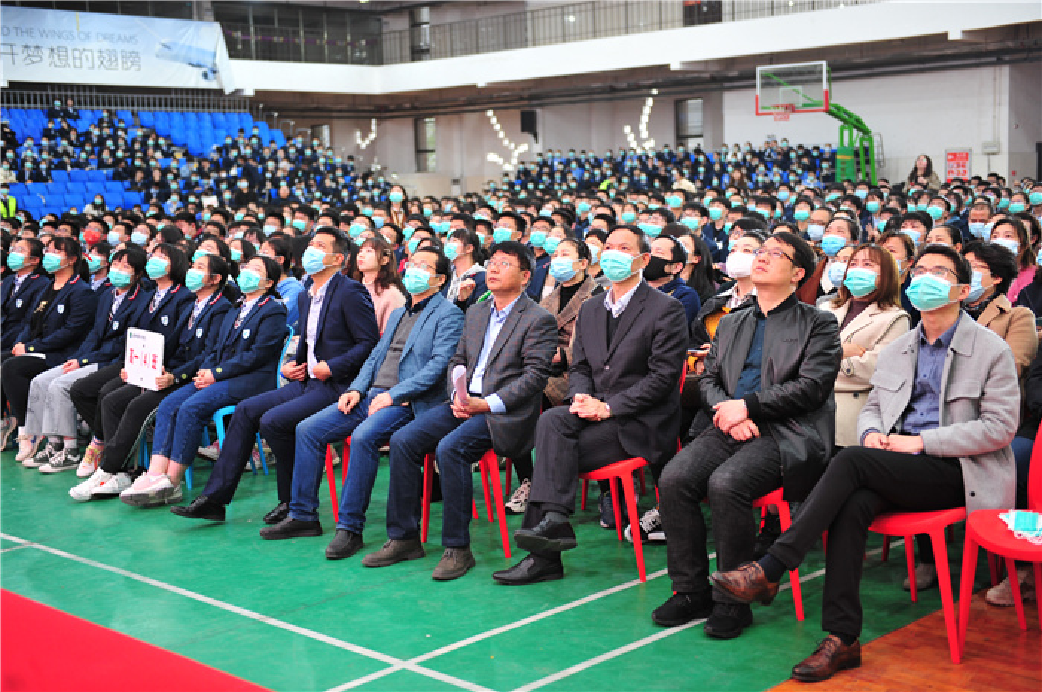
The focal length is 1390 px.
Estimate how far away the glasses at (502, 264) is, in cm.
588.7
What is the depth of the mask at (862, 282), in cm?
569.8
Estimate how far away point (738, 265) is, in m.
6.060
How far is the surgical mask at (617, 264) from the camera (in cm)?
530.4
